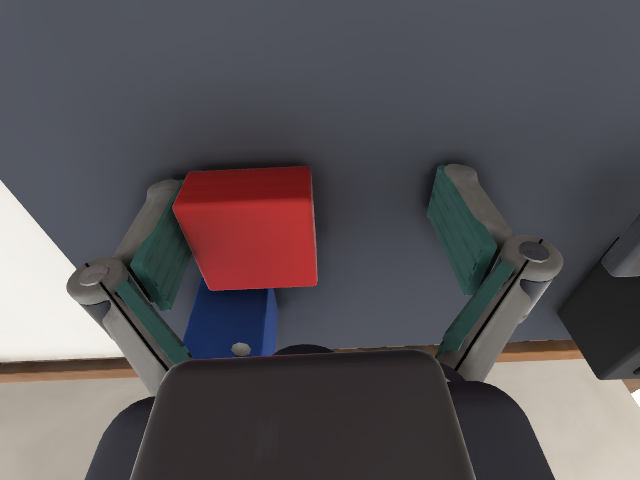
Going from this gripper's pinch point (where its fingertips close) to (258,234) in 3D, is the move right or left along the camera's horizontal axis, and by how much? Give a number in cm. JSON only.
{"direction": "left", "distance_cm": 1.9}

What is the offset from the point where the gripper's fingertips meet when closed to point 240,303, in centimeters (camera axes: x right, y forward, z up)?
(-3.5, 2.2, -4.8)

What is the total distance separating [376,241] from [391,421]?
5.09 inches

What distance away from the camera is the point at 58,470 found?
1492mm

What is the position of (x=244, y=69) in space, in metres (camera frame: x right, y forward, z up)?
(-0.024, 0.103, 0.053)

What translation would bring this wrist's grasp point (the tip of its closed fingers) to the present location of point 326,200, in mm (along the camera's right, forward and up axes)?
(6, 5, -1)

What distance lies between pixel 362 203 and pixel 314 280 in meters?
0.04

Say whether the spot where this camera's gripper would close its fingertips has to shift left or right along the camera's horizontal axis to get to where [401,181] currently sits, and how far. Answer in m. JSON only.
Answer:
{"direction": "right", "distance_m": 0.036}

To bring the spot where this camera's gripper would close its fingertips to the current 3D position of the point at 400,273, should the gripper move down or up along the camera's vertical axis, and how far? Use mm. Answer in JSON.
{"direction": "down", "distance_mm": 35}

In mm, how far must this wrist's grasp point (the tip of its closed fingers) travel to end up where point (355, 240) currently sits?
35

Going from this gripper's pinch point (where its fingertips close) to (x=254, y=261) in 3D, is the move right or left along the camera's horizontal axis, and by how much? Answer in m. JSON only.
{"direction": "left", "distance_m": 0.022}

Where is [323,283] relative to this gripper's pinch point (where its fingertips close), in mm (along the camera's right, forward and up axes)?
(5, 44, -41)

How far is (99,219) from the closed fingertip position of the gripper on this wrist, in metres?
0.09

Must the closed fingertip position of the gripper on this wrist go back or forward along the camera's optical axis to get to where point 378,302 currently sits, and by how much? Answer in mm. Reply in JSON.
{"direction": "forward", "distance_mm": 58}

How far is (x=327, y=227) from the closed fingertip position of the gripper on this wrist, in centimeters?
2.1

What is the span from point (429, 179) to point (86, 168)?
134 millimetres

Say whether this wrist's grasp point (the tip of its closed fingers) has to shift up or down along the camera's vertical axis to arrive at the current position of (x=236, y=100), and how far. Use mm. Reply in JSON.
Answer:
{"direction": "up", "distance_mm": 29}

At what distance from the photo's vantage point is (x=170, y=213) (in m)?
0.11

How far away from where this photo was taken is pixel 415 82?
10.7 centimetres

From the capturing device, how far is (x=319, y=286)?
181mm
